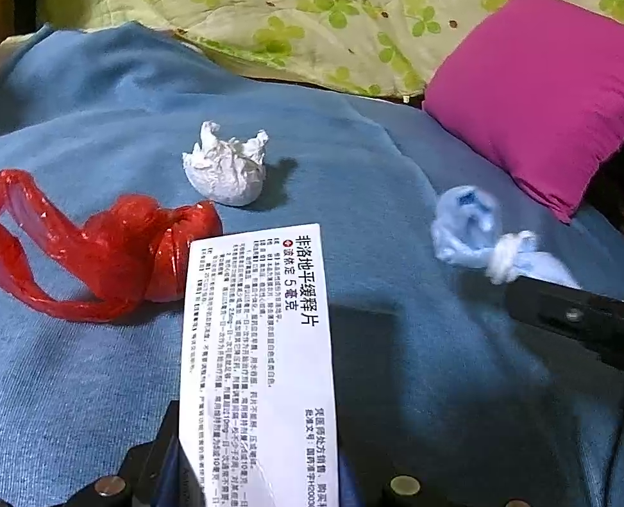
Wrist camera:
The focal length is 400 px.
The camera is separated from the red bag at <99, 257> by 0.144 meters.
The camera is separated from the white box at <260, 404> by 0.094 meters.
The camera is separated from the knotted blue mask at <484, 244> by 0.157 meters.
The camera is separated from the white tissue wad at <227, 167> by 0.240 meters.
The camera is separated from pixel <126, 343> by 0.162 meters.
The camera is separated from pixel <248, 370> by 0.100 meters.
